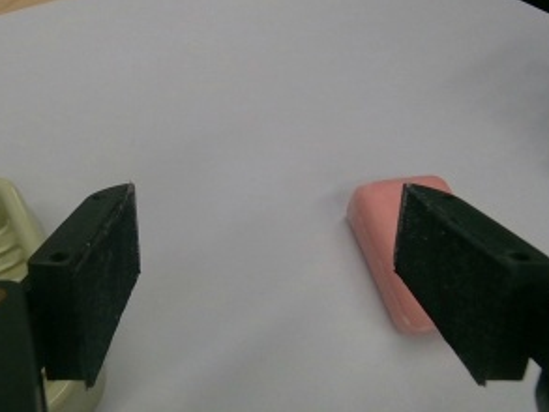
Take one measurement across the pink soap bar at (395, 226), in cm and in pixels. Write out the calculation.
Actual size ≈ 6.7 cm
Endpoints: (386, 307), (401, 179)
Apparent size = sqrt((401 - 386)^2 + (307 - 179)^2) = 129 px
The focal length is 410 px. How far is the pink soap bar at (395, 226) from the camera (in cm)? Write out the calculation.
Depth = focal length * actual size / apparent size = 410 * 6.7 / 129 = 21.3 cm
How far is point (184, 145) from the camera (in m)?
0.26
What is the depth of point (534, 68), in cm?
33.0
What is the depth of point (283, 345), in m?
0.19
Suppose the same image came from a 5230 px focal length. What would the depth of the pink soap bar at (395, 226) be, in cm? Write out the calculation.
Depth = focal length * actual size / apparent size = 5230 * 6.7 / 129 = 271.6 cm
